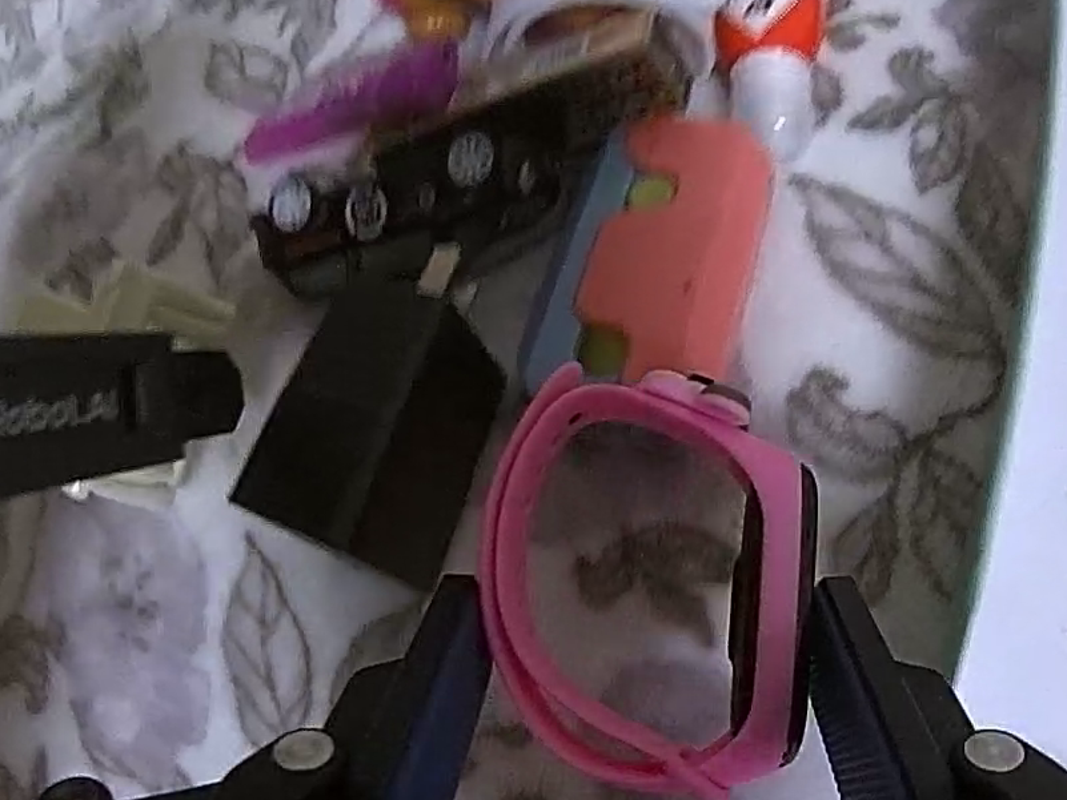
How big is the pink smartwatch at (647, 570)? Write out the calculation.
Physical size ~ 6.1 cm
Edge pixels: (633, 787), (661, 370)
Size in the image = sqrt((661 - 633)**2 + (787 - 370)**2) = 418 px
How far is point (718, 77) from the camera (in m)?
0.194
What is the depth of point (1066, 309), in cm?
15.7
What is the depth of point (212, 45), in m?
0.251
